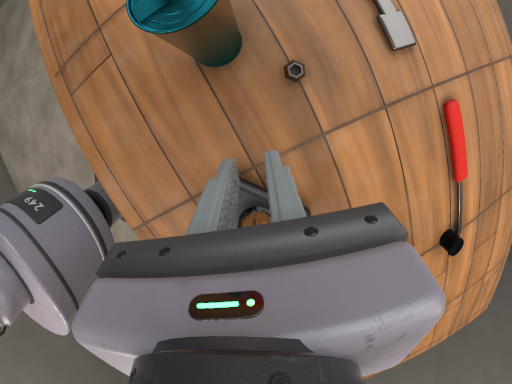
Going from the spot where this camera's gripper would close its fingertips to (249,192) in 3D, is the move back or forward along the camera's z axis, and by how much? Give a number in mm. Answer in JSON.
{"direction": "forward", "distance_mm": 69}

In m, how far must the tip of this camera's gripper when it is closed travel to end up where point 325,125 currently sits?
0.117

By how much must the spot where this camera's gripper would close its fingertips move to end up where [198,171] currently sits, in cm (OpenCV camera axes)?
(-6.6, -0.5, 8.2)

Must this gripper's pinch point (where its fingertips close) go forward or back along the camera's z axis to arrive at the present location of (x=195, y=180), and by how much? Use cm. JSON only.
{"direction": "forward", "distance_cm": 8.7}

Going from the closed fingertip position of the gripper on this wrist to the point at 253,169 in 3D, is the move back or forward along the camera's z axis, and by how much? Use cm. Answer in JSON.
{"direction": "forward", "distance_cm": 7.8}

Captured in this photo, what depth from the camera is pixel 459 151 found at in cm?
22.8

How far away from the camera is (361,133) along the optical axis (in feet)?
0.803

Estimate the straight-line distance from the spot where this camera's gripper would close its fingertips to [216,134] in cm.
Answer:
9.0

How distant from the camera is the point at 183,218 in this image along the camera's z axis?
11.53 inches

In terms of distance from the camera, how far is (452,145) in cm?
23.2

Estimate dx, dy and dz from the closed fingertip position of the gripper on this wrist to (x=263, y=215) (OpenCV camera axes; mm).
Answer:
(12, 46, 58)

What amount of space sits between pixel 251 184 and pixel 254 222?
4.5 centimetres

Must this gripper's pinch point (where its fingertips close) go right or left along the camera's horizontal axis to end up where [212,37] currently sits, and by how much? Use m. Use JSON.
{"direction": "left", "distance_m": 0.026}

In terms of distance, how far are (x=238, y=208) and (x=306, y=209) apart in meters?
0.082

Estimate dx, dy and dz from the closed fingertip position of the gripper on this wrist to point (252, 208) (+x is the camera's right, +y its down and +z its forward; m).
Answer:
(0.000, 0.039, 0.071)

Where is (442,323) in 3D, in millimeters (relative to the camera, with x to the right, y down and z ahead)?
(575, 406, 437)

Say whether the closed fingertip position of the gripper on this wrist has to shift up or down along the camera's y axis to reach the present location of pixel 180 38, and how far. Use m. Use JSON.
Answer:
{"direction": "up", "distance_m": 0.071}

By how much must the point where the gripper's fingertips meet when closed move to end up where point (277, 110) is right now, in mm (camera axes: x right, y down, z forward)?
(28, -71, 53)

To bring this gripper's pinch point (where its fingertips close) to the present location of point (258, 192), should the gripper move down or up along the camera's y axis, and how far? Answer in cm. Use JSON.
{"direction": "down", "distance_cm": 2.1}
